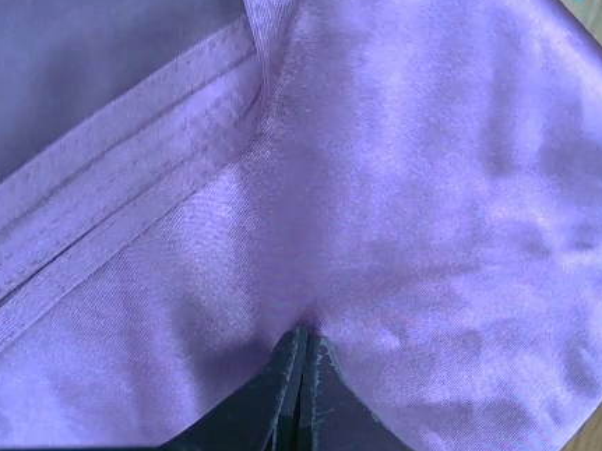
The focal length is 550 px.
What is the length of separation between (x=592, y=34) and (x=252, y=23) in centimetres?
9.3

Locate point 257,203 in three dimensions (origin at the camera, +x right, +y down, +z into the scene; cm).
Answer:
(-1.1, -0.6, 13.9)

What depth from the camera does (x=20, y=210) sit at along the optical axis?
13.0 cm

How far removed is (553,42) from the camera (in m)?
0.135

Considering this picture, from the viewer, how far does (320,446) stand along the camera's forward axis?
0.075m

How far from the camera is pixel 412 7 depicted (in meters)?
0.132

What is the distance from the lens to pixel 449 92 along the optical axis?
137 millimetres

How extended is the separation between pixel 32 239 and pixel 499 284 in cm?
12.2

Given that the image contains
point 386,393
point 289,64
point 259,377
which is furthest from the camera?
point 386,393

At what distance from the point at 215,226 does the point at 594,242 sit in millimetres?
104

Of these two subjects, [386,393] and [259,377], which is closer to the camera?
[259,377]

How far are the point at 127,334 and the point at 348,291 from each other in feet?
0.192

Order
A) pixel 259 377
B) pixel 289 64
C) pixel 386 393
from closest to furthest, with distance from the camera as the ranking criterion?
1. pixel 259 377
2. pixel 289 64
3. pixel 386 393

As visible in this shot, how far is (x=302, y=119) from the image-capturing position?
0.135 metres

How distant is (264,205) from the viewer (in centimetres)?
13.9

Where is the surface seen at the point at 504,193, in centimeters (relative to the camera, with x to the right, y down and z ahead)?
(5.5, -0.9, 14.3)

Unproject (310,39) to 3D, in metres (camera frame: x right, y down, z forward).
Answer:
(0.003, -0.044, 0.132)

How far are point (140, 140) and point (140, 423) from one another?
75mm

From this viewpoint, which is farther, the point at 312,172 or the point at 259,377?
the point at 312,172

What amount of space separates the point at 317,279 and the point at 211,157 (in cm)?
4.2

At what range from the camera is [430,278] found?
0.148 meters

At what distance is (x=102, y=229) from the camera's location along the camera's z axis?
135 millimetres

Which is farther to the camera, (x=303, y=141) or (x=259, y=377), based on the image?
(x=303, y=141)
